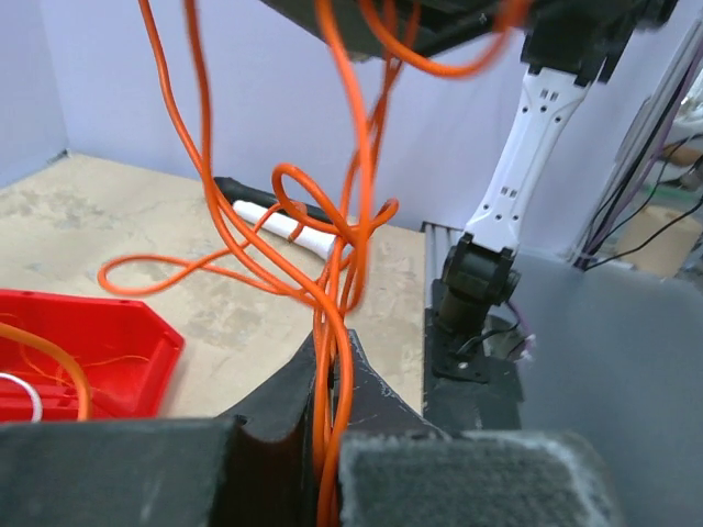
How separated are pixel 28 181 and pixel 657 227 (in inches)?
43.49

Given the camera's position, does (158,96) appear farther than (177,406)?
Yes

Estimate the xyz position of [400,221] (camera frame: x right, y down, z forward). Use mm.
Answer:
(83, -90, 847)

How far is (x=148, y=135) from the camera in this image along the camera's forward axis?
2.708ft

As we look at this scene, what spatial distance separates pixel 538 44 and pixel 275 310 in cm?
42.8

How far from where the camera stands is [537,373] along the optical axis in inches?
21.69

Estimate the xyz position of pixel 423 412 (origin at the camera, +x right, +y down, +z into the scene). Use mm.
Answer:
(73, 163, 478)

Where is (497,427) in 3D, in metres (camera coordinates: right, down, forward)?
(0.153, 0.178, 0.472)

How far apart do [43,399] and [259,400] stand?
33.8 cm

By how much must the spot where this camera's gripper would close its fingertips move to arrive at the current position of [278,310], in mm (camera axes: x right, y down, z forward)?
(-99, 33, 424)

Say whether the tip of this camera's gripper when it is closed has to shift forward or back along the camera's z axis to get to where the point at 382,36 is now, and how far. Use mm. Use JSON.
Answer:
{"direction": "back", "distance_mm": 56}

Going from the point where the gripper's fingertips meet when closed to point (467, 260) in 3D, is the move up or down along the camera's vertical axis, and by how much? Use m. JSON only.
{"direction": "up", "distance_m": 0.032}

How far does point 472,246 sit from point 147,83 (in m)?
0.66

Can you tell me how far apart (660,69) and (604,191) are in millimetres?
198

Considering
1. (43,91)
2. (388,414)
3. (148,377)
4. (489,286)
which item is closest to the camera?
(388,414)

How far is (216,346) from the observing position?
503 millimetres

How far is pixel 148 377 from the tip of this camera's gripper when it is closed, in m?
0.32

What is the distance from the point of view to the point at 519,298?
68.4 cm

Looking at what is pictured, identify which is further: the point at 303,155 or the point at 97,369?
the point at 303,155

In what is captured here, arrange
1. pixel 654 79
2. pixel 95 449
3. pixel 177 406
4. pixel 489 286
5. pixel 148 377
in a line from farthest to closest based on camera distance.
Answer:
pixel 654 79 > pixel 489 286 > pixel 177 406 > pixel 148 377 > pixel 95 449

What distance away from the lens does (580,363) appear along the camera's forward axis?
58.1cm

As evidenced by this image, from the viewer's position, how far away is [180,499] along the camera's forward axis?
2.9cm

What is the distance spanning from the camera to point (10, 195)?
67.5cm

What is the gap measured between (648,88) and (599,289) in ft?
1.09

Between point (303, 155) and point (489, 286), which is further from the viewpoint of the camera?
point (303, 155)

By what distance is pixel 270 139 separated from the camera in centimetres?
79.5

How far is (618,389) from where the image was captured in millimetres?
554
